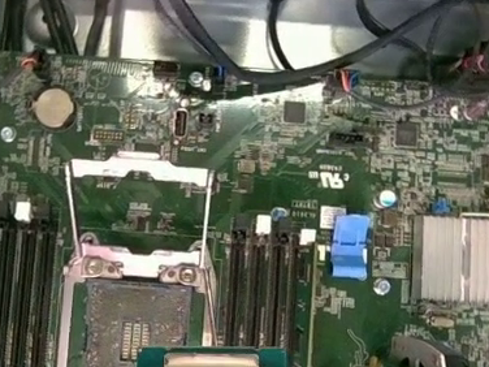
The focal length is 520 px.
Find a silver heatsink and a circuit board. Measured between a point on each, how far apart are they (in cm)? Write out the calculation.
Silver heatsink: pixel (462, 262), depth ≈ 24.8 cm
Circuit board: pixel (297, 158), depth ≈ 26.4 cm
Gap in the image plane ≈ 9.2 cm
Depth gap = 26.4 - 24.8 = 1.6 cm
Total distance = √(gap in the image plane² + depth gap²) = √(9.2² + 1.6²) = 9.3 cm
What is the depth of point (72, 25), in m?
0.29
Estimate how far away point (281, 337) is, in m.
0.25
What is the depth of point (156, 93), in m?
0.27
